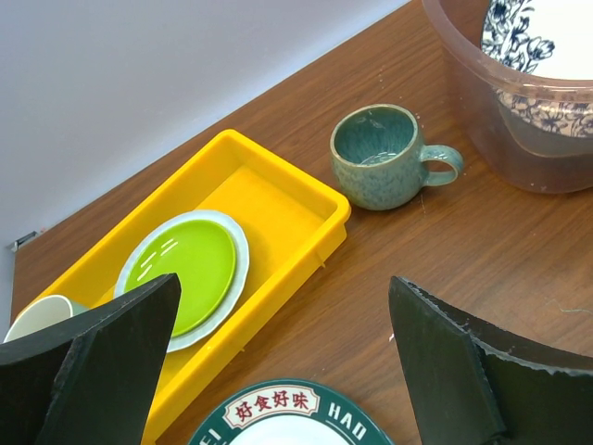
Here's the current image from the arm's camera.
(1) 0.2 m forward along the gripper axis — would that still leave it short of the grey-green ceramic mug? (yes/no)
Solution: yes
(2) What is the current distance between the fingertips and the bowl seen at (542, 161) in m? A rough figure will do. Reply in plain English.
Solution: The distance separating the bowl seen at (542, 161) from the fingertips is 0.31 m.
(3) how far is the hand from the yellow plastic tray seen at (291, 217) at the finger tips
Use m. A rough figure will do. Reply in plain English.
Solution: The yellow plastic tray sits 0.32 m from the gripper's fingertips.
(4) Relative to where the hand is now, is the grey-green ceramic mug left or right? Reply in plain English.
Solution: With respect to the fingers, the grey-green ceramic mug is located on the right.
